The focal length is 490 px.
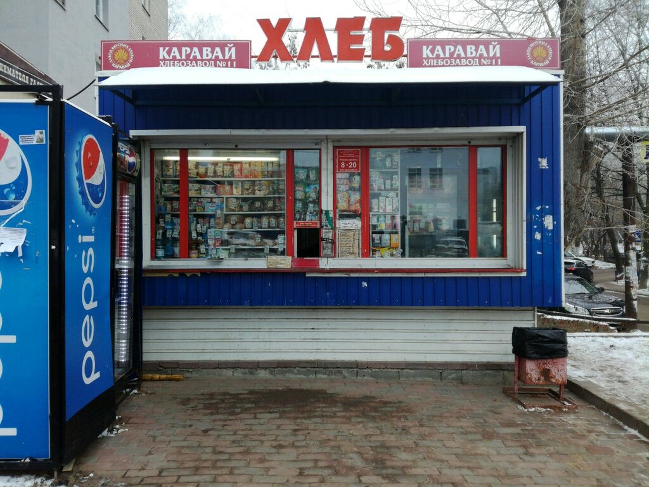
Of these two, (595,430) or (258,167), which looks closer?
(595,430)

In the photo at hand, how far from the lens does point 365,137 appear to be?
6145 millimetres

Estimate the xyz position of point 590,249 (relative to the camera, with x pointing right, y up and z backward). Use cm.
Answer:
(2805, -64, -5175)

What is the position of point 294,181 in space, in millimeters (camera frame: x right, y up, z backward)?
(-390, 800, -6348)

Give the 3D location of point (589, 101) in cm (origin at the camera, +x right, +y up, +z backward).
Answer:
(554, 297, -1024)

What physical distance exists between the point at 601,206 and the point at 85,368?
13848 mm

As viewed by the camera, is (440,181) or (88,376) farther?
(440,181)

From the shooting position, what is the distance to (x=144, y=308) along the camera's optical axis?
6168 mm

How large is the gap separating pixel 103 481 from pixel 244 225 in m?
3.45

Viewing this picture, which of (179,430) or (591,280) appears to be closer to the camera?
(179,430)

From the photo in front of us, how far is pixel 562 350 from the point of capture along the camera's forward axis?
5.35 m

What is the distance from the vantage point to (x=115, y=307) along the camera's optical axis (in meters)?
5.32

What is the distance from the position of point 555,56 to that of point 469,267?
109 inches

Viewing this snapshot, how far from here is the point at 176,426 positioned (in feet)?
15.6

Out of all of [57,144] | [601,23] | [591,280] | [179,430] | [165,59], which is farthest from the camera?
[591,280]

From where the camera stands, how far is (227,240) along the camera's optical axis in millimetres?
6434

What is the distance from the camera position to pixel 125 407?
5254 millimetres

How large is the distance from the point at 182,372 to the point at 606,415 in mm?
4884

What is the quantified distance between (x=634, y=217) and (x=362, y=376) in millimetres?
8599

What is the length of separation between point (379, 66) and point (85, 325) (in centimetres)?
625

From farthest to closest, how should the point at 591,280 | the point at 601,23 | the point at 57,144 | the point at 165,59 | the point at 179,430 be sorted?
the point at 591,280 → the point at 601,23 → the point at 165,59 → the point at 179,430 → the point at 57,144

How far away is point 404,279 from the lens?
6066mm

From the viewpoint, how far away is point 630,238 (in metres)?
11.6
